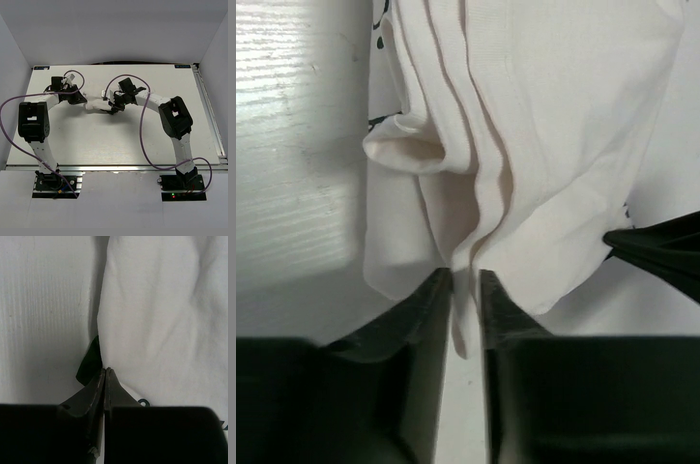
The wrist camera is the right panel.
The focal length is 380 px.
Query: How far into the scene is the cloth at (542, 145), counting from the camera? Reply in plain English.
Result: About 14 centimetres from the camera.
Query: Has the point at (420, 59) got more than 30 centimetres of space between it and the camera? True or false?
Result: False.
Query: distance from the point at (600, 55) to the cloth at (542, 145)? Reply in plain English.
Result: Straight line: 6 centimetres.
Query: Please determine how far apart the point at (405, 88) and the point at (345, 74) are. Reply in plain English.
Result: I get 6 centimetres.
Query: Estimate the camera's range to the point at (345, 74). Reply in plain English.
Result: Close to 16 centimetres.
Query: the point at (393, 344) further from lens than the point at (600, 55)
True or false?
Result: False.
